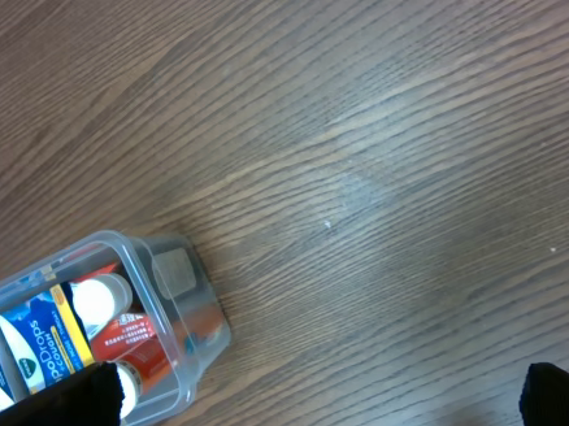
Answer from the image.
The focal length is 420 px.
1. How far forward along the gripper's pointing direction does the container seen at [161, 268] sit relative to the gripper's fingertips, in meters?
roughly 0.197m
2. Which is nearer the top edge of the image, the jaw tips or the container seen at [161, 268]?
the container seen at [161, 268]
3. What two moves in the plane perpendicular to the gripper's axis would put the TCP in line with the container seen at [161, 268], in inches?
left 4.5in / down 3.2in
